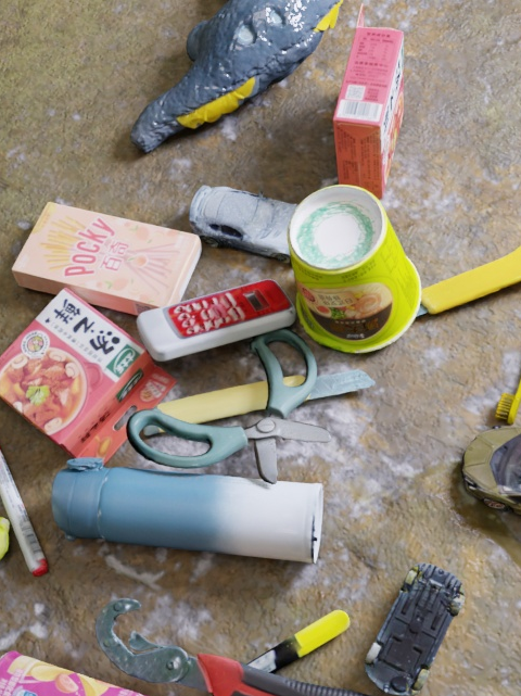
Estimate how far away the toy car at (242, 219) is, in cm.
91.6
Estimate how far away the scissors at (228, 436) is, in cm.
83.8
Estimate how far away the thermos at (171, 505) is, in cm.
80.9
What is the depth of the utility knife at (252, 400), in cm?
86.1
